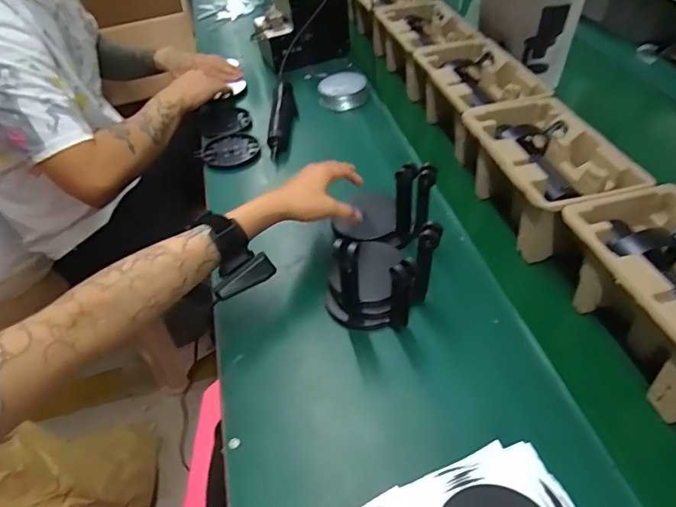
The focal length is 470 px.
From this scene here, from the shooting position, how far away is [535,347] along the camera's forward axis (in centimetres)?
53.0

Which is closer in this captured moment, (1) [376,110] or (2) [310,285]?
(2) [310,285]

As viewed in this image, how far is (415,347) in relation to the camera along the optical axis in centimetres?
54.6

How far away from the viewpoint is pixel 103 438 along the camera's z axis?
1.054 m

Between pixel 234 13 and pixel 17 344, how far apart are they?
4.042ft

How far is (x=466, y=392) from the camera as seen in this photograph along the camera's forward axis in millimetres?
521

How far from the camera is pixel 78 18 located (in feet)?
2.930

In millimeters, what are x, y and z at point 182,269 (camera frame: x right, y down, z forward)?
(-154, 16, 469)

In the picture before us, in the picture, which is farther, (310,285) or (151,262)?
(310,285)

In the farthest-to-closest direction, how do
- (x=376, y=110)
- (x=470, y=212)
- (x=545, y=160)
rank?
(x=376, y=110)
(x=470, y=212)
(x=545, y=160)

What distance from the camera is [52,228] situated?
3.004 ft

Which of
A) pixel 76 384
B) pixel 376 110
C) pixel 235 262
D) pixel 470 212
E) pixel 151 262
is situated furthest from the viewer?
pixel 76 384

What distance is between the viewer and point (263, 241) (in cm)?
61.4

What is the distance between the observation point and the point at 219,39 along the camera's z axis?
4.057 feet

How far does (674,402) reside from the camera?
444 mm

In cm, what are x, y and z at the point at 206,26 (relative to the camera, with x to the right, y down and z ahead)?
(-35.0, -60.5, 125.7)

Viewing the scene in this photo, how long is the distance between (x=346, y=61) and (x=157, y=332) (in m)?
0.833

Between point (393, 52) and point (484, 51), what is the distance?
216 mm

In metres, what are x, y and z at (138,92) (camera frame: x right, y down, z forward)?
(-0.463, -0.375, 1.096)

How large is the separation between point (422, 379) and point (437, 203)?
24.7 cm

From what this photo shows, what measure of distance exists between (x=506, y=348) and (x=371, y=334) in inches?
6.03

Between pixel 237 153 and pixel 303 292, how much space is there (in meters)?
0.297
